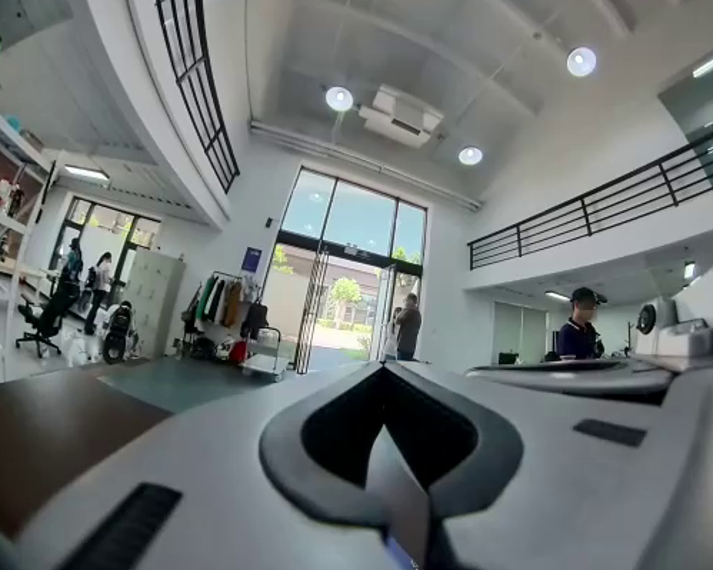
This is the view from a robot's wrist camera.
Operator: How far from the camera would you say pixel x=487, y=83 is in meters? A rough figure will do. Just the number.
Robot: 2.6
Operator: how far is pixel x=320, y=213 from pixel x=552, y=320 in real life
In meters, please. A rough figure will do. Just the number.
Robot: 8.0
Operator: Please determine how far apart pixel x=423, y=236 and pixel x=362, y=203 are. In meters, please. A rough figure will do. Just the number.
Robot: 1.7
Operator: Estimate depth: pixel x=285, y=226. In meters, please. A rough figure will do. Just the number.
Robot: 4.3
Operator: Can you tell how far pixel x=552, y=320 is from the camera in meters? A rough figure will do. Just the number.
Robot: 5.6
